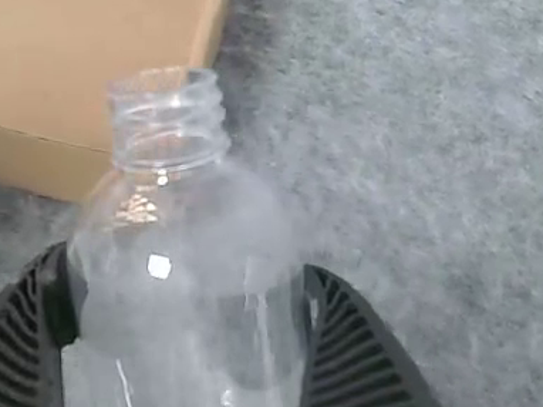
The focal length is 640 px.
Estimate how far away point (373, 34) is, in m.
0.288
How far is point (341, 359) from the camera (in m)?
0.099
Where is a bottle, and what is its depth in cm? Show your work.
Position in the image: (182, 262)
Opposite edges: (76, 303), (298, 281)
Span in pixels = sqrt((298 - 76)^2 + (303 - 281)^2) = 223 px
True span: about 4.3 cm
Distance = focal length * true span / span in pixels = 640 * 4.3 / 223 = 12.3 cm
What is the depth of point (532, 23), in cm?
30.0
